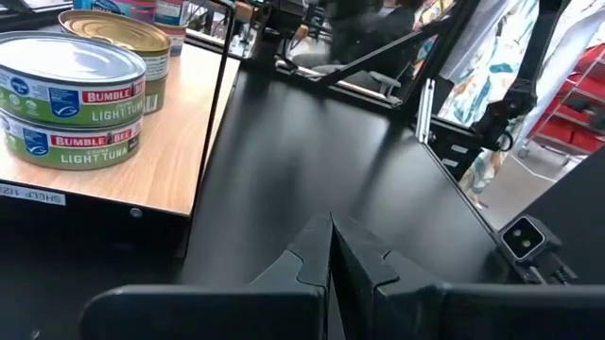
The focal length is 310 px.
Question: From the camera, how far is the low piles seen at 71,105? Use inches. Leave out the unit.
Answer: 7.2

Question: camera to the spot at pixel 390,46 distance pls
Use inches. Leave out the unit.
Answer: 25.8

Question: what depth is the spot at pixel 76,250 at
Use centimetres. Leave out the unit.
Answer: 20.8

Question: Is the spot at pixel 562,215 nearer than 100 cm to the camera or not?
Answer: no

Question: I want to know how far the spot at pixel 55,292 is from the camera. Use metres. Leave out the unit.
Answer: 0.183

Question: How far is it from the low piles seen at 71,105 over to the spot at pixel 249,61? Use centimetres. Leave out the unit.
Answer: 52.6

